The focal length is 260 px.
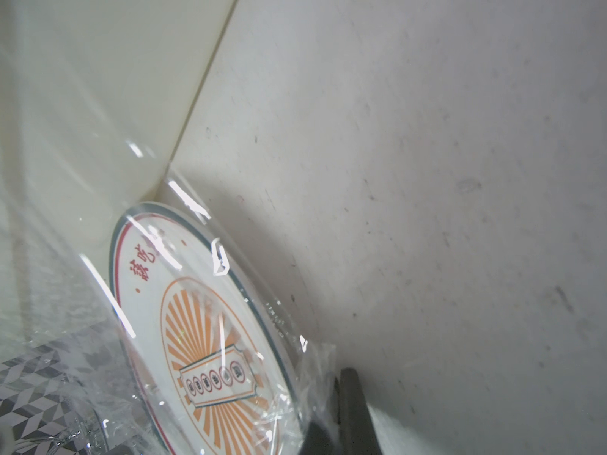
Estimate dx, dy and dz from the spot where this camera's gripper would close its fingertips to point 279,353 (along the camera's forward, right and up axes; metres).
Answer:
(0.007, -0.018, 0.006)

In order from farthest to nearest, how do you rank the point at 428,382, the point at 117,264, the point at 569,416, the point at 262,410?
the point at 117,264 → the point at 262,410 → the point at 428,382 → the point at 569,416

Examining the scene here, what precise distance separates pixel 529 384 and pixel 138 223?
0.559 ft

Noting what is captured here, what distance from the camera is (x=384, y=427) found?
91 mm

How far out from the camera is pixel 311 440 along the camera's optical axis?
2.53 inches

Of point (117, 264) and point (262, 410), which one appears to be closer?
point (262, 410)

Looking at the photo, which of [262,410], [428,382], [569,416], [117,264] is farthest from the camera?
[117,264]

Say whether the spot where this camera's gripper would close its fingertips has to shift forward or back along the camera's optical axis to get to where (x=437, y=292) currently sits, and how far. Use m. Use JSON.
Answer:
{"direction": "back", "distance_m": 0.022}

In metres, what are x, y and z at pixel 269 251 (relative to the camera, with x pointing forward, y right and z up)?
(0.107, -0.014, -0.010)

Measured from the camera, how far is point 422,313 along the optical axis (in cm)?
7.5

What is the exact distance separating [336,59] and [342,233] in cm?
5.0

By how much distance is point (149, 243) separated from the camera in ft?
0.464

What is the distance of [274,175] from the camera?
9.7cm

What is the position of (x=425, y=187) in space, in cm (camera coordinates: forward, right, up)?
(6.9, 3.4, 1.0)

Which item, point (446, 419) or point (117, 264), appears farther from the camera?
point (117, 264)

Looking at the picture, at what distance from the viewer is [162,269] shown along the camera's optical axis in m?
0.143

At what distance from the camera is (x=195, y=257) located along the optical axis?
117 millimetres

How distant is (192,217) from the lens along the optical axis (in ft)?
0.444

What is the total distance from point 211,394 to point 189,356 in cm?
2.3

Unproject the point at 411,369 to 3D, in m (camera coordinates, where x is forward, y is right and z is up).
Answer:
(0.081, 0.035, -0.043)

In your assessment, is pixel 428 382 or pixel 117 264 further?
pixel 117 264

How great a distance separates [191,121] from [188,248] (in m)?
0.053

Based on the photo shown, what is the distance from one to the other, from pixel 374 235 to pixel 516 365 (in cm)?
4.8

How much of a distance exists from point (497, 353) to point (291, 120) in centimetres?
8.9

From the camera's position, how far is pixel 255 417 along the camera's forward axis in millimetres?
121

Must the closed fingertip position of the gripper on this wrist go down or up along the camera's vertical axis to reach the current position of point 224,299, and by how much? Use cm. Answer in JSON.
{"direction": "up", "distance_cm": 2.3}

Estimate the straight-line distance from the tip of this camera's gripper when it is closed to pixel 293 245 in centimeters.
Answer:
4.8
